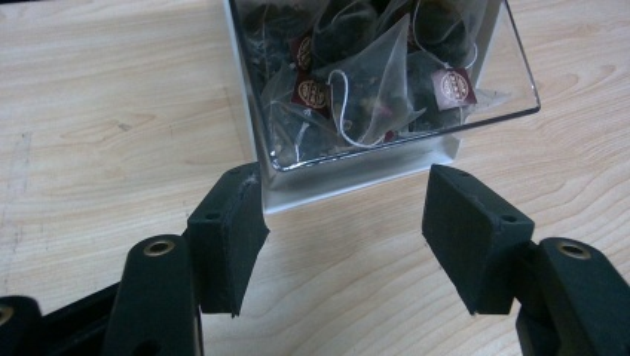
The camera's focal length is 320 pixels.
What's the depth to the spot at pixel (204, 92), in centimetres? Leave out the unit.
25.2
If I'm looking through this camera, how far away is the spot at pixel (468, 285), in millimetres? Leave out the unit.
82
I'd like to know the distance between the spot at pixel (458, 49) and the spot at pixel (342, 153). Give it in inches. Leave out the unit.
3.0
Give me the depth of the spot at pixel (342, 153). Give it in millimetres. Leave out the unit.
132
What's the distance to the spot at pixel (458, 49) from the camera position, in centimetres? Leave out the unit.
14.9
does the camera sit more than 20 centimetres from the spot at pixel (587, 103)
yep
